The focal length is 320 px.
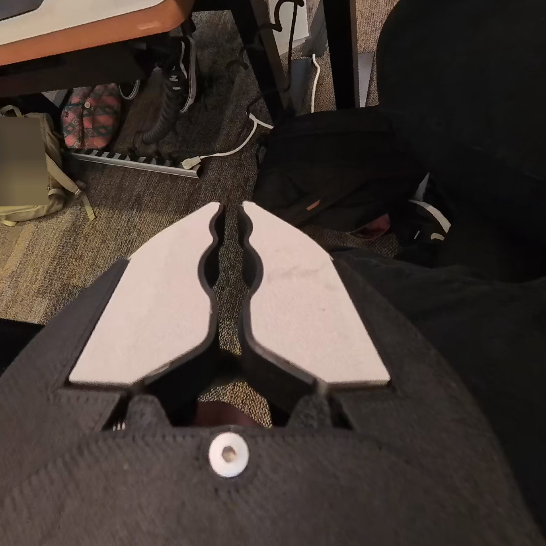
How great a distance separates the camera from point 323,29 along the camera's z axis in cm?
111.6

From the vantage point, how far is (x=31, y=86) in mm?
553

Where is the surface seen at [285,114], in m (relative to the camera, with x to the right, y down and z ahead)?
(0.036, -0.488, 0.947)

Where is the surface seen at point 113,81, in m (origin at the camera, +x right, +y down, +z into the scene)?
(-0.287, -0.343, 0.507)

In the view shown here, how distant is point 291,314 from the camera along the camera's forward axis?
80mm

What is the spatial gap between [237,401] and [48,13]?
87.3 centimetres

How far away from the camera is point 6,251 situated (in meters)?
1.24

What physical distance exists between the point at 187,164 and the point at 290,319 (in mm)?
1090

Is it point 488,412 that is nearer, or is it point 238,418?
point 488,412

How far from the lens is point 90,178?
1.23 meters

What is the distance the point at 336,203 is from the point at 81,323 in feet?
2.40

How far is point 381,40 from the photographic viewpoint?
0.25m

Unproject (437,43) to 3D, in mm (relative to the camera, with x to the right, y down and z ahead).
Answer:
(110, -156, 215)

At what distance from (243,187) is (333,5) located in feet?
1.78

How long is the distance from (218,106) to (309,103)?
350mm

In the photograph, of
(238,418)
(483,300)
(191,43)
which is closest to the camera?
(238,418)

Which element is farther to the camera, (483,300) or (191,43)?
(191,43)

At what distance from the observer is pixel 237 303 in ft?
3.06

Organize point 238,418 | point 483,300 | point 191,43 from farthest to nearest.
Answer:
point 191,43
point 483,300
point 238,418

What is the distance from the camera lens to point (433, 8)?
21.8 cm

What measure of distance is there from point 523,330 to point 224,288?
2.602ft

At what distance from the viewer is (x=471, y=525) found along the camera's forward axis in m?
0.05
